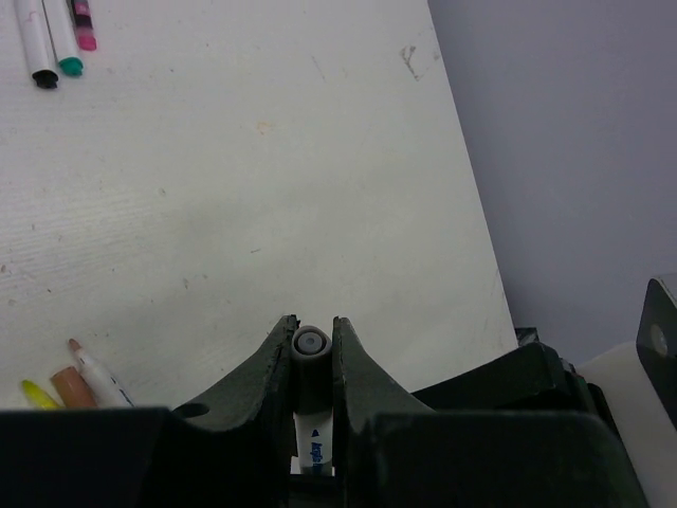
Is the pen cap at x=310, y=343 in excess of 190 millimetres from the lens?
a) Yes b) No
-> b)
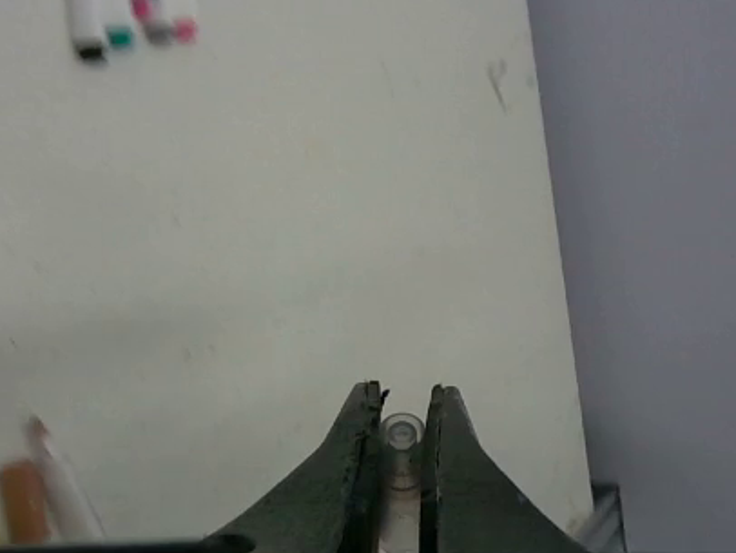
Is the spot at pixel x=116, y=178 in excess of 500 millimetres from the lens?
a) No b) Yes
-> a)
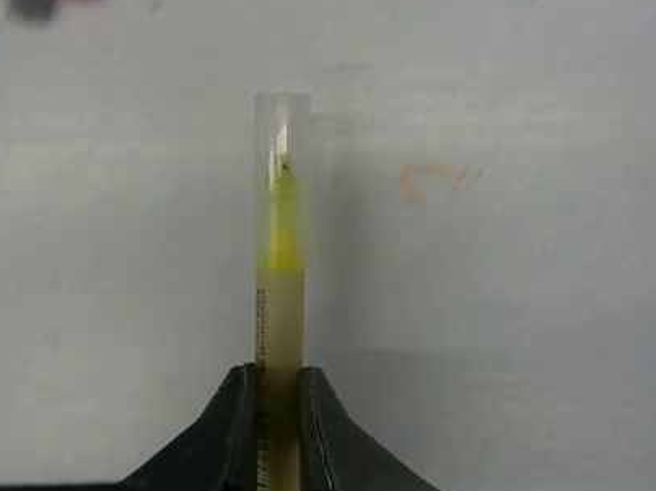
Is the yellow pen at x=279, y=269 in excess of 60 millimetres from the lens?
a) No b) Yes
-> b)
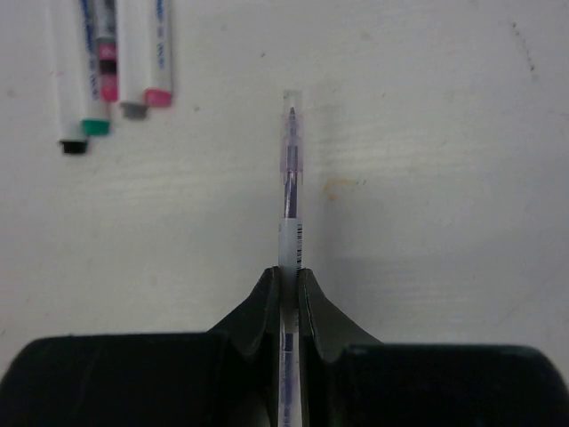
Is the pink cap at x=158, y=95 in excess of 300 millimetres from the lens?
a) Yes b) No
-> b)
